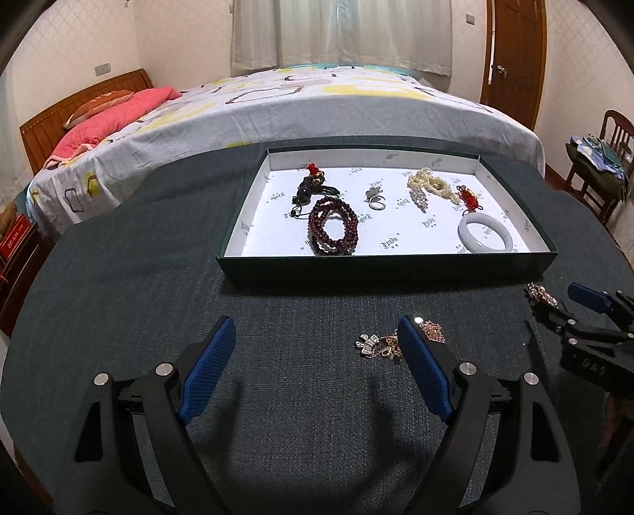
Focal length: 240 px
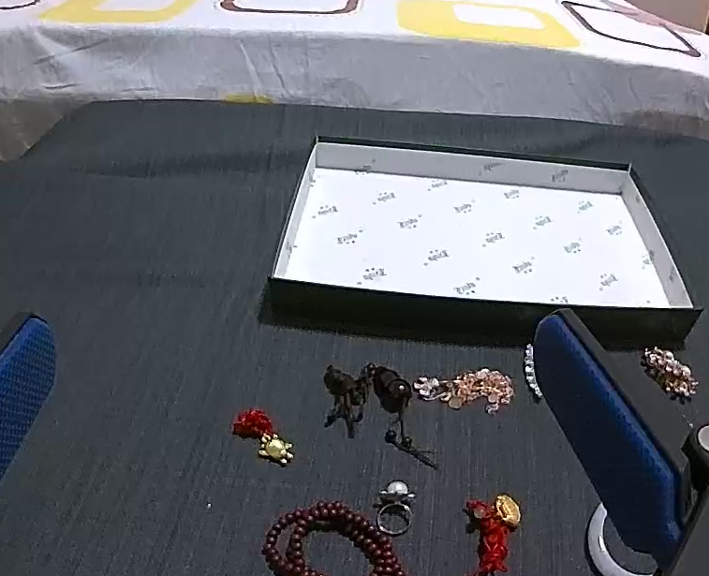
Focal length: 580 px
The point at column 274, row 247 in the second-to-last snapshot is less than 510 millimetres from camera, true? Yep
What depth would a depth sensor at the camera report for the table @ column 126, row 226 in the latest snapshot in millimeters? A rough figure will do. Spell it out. Four hundred seventy millimetres
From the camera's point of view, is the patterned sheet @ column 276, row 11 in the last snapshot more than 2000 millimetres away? Nope
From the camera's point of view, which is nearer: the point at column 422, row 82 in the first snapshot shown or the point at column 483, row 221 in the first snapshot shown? The point at column 483, row 221 in the first snapshot shown
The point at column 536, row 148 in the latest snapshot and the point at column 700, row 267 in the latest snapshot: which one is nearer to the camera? The point at column 700, row 267 in the latest snapshot
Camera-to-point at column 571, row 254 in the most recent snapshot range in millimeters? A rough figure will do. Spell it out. Four hundred seventy-seven millimetres
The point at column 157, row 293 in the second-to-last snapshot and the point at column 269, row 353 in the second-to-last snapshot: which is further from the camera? The point at column 157, row 293 in the second-to-last snapshot
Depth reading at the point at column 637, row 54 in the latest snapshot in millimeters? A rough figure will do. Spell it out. Six hundred ninety-four millimetres
